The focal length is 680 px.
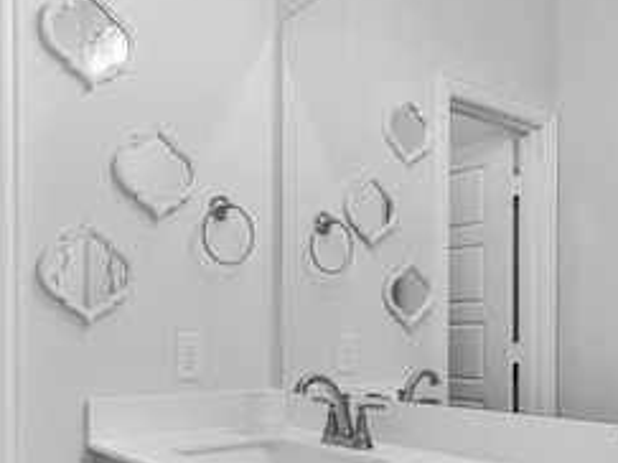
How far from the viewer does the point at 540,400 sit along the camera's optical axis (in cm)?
122

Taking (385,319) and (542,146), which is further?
(385,319)

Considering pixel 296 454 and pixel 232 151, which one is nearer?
pixel 296 454

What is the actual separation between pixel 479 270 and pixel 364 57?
63 centimetres

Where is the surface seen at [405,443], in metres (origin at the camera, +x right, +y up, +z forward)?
(0.21, -0.47, 1.44)

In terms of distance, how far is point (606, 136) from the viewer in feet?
3.89

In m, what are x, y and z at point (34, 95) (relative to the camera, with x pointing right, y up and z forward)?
(-0.59, 0.28, 1.49)

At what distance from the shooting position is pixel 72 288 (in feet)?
4.83

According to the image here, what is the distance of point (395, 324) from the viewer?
156 centimetres

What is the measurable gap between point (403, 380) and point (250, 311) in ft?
1.54

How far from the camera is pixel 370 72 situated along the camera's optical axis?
5.56 feet

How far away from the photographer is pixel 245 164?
182 cm

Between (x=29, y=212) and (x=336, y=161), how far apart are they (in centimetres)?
74

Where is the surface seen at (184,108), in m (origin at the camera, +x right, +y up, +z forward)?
(-0.31, 0.29, 1.73)

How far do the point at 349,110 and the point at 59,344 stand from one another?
89cm

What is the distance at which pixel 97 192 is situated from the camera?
1.55 metres

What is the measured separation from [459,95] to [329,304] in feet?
1.89

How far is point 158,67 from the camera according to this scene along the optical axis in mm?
1700

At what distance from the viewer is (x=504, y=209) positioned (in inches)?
52.8

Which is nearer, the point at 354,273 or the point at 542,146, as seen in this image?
the point at 542,146

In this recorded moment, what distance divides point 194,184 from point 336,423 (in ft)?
2.24
